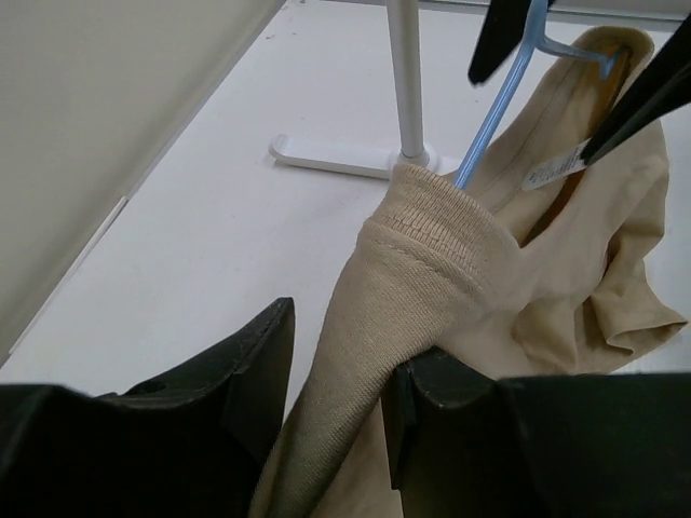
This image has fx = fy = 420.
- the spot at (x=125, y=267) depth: 0.523 metres
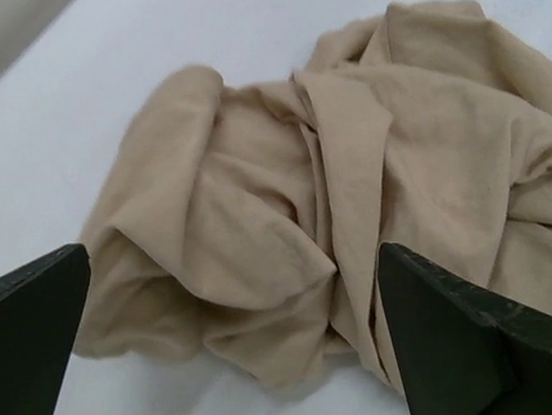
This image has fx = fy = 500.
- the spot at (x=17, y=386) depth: 0.102 metres
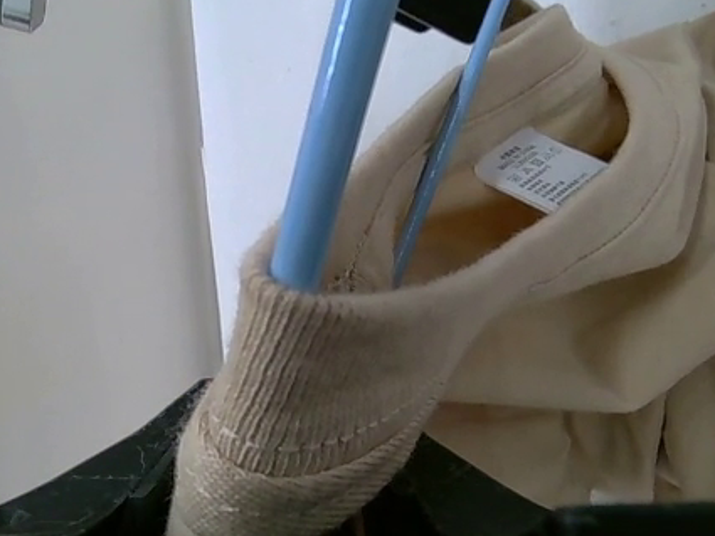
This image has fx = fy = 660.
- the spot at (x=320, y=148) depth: 0.075 metres
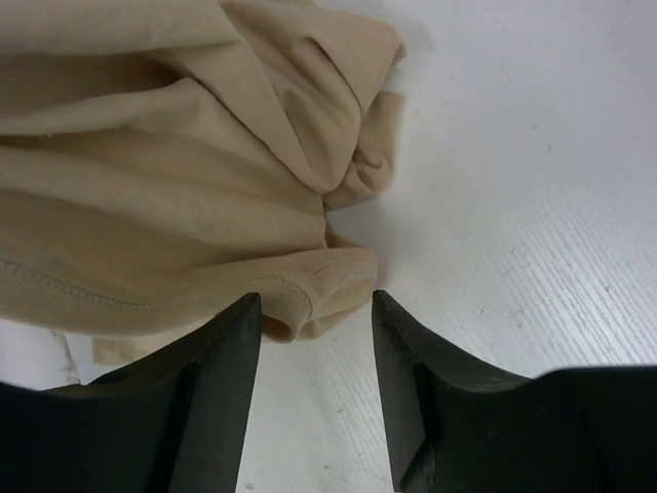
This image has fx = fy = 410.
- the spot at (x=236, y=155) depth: 0.206 metres
